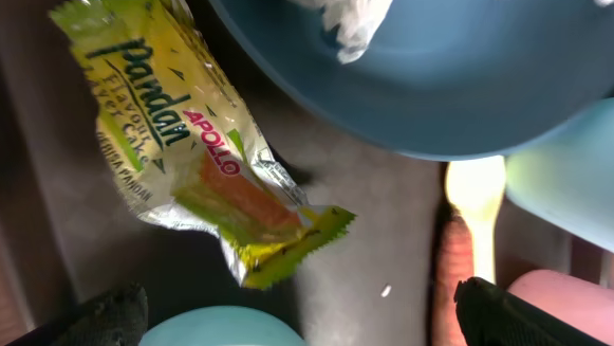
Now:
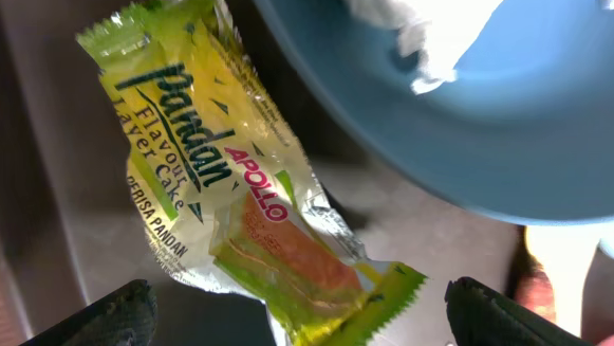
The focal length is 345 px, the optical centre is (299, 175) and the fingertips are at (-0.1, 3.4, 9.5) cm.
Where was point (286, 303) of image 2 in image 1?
[235, 231]
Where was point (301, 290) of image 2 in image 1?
[250, 227]
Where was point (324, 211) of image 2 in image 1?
[270, 163]
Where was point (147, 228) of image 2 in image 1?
[116, 177]
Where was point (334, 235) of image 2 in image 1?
[280, 185]
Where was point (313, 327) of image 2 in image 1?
[258, 246]
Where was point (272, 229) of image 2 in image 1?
[226, 181]
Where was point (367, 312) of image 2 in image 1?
[305, 242]
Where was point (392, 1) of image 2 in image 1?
out of view
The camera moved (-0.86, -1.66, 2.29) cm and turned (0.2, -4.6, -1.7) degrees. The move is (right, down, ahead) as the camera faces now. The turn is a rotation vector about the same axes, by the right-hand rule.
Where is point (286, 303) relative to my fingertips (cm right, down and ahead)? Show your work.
In image 1: (235, 231)
Lens distortion: small
Without the rotation = (235, 231) rotated by (-0.2, 4.6, 1.7) degrees = (262, 230)
Disparity in y = 230 - 303 = -73 px
Pixels from centre = 230 - 175 = 55 px
Depth = (focal length * move down - pixels from centre * move ahead) / disparity = (345 * (-1.66) - 55 * 2.29) / (-73) = (-572.7 - 125.95) / (-73) = -698.65 / (-73) = 9.6 cm
Right of the camera = (x - centre x) * depth / focal length = (286 - 299) * 9.6 / 345 = -0.4 cm
Down from the camera = (y - centre y) * depth / focal length = (303 - 175) * 9.6 / 345 = 3.6 cm
From the fingertips = (right, down, depth) - fingertips = (-0.4, 3.6, 9.6) - (-0.1, 3.4, 9.5) = (-0.3, 0.2, 0.1) cm
Would the fingertips close on that exact spot? yes
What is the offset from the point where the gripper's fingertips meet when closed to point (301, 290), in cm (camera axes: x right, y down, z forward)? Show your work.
In image 1: (250, 227)
Lens distortion: small
Without the rotation = (250, 227) rotated by (-0.2, 4.6, 1.7) degrees = (276, 227)
Disparity in y = 227 - 290 = -63 px
Pixels from centre = 227 - 175 = 52 px
Depth = (focal length * move down - pixels from centre * move ahead) / disparity = (345 * (-1.66) - 52 * 2.29) / (-63) = (-572.7 - 119.08) / (-63) = -691.78 / (-63) = 11.0 cm
Right of the camera = (x - centre x) * depth / focal length = (301 - 299) * 11.0 / 345 = 0.1 cm
Down from the camera = (y - centre y) * depth / focal length = (290 - 175) * 11.0 / 345 = 3.7 cm
From the fingertips = (right, down, depth) - fingertips = (0.1, 3.7, 11.0) - (-0.1, 3.4, 9.5) = (0.2, 0.3, 1.5) cm
Would the fingertips close on that exact spot? maybe
